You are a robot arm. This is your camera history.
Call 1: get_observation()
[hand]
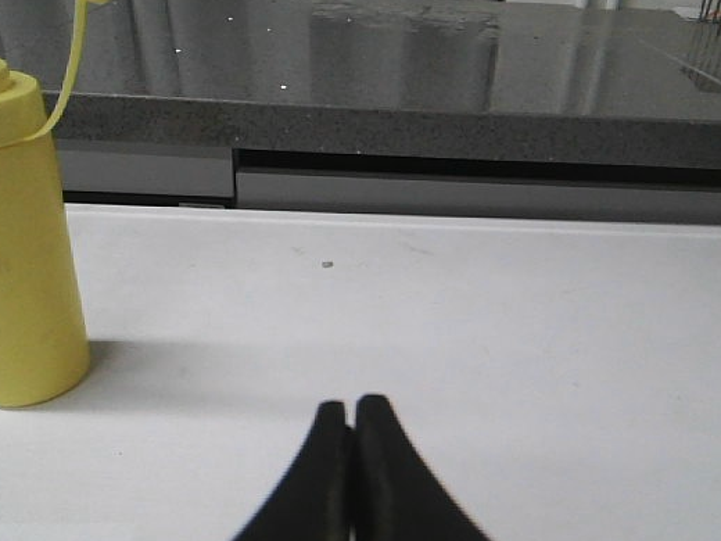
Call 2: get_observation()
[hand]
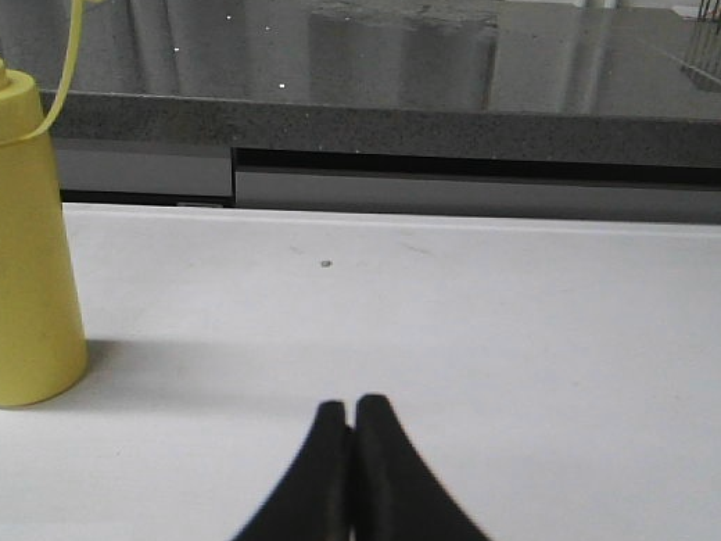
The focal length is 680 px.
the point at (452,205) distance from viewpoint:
60.1 cm.
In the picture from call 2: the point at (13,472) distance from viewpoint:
32.0 cm.
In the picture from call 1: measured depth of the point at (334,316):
45.2 cm.
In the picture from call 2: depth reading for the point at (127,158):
57.5 cm.
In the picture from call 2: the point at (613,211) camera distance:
60.5 cm.
